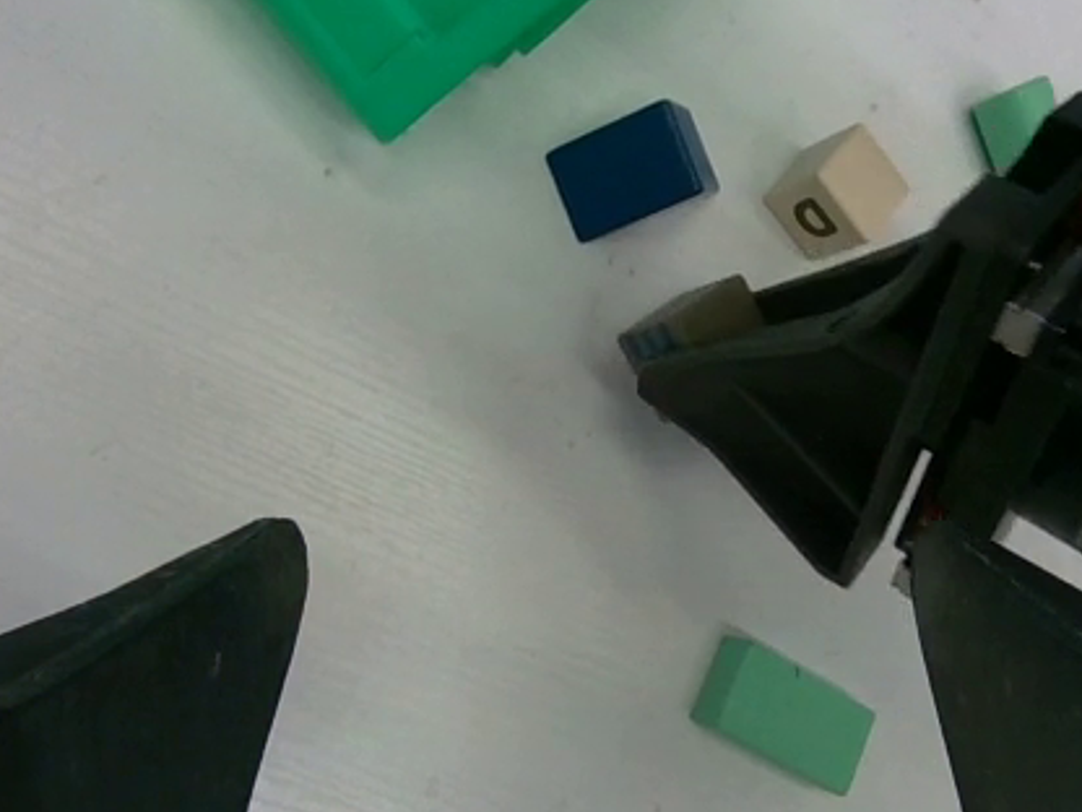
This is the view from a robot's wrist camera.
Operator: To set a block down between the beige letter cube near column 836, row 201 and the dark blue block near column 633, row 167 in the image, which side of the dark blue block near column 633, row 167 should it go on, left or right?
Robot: right
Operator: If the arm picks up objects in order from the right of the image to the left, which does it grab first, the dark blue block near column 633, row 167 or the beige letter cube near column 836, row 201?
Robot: the beige letter cube
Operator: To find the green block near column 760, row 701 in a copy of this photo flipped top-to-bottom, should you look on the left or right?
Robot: right
